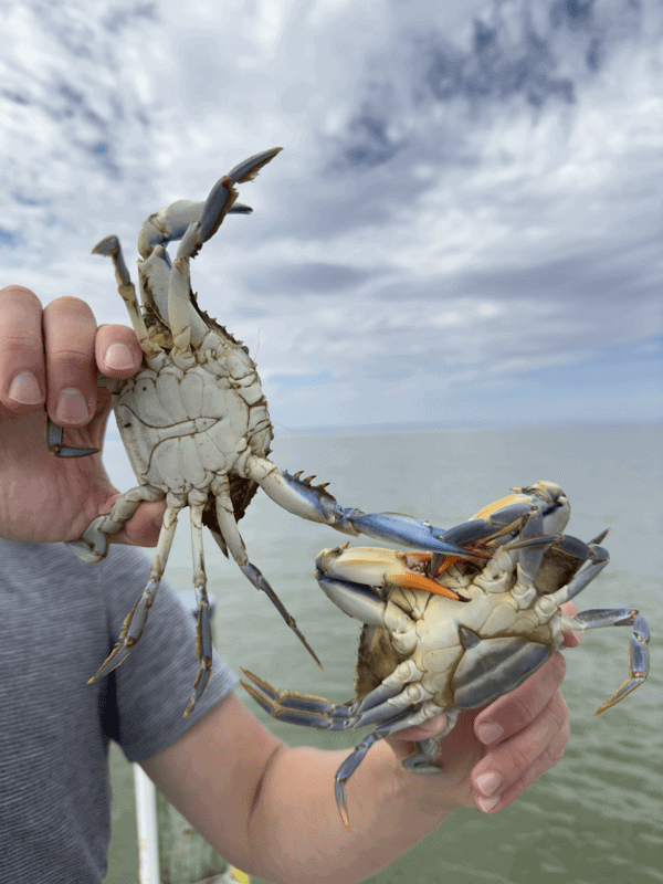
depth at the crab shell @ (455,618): 11.7 in.
